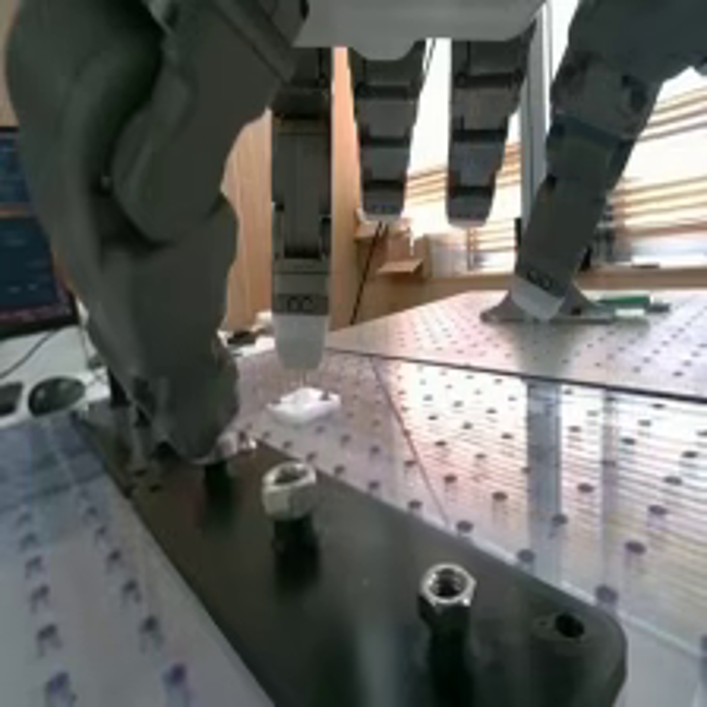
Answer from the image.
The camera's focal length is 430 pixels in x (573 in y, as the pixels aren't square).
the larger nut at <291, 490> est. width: 1.8 centimetres.
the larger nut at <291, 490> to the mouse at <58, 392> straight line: 67.6 centimetres.
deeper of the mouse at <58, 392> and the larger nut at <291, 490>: The mouse.
